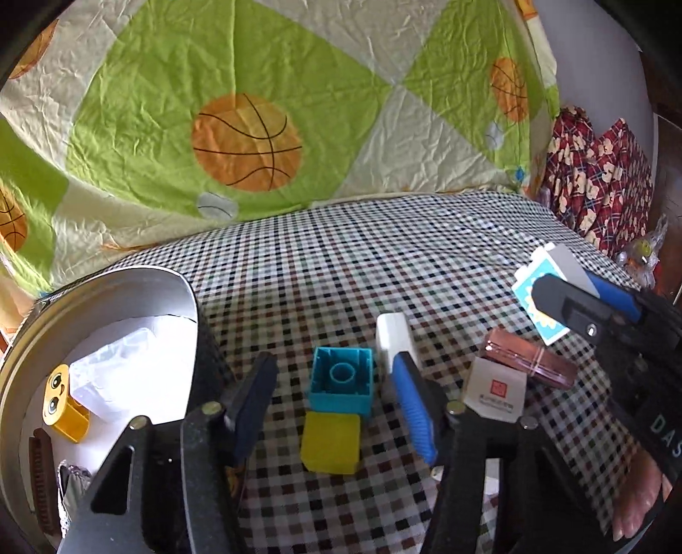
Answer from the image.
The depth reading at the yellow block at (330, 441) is 4.5 in.
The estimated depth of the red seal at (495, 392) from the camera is 4.8 in.
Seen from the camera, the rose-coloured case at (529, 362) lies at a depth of 5.0 in.
